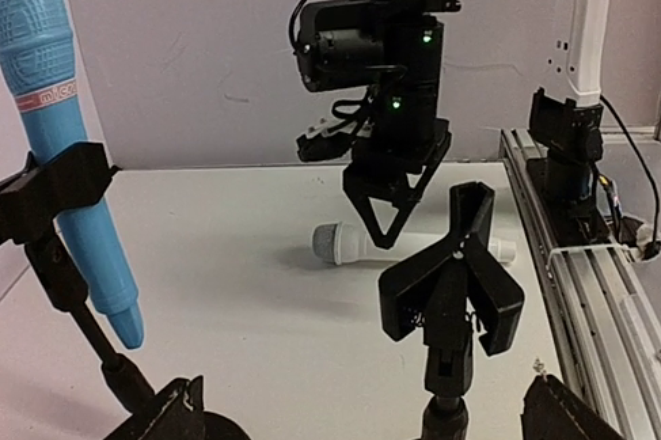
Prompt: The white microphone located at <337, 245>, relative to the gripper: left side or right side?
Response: left

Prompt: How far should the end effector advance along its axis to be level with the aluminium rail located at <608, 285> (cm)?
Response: approx. 28.6 cm

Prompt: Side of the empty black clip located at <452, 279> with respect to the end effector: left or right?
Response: right

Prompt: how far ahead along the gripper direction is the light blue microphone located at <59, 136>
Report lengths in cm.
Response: approx. 13.3 cm

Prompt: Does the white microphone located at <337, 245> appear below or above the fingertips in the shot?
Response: above

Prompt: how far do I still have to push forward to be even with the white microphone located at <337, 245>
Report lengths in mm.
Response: approx. 368 mm

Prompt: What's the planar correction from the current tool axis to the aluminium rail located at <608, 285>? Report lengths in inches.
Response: 10.4 in right / 8.5 in down

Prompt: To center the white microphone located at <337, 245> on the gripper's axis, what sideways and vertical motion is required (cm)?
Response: 3.1 cm left / 21.0 cm down

